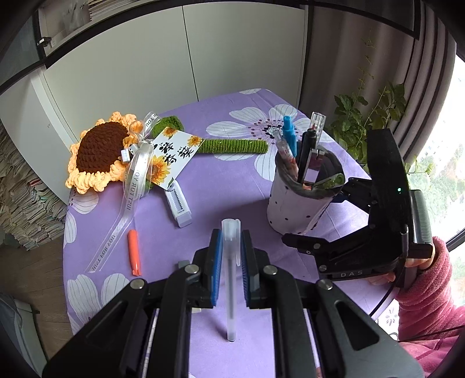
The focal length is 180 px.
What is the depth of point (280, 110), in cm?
39.0
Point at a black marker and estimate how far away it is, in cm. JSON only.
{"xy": [307, 151], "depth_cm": 12.7}
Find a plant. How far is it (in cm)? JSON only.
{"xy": [366, 122], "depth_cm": 46.1}
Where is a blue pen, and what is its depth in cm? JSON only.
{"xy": [290, 137], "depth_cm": 13.7}
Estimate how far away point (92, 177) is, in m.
0.243
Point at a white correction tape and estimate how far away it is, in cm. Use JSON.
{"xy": [179, 205], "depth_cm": 23.8}
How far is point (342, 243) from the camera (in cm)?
14.1
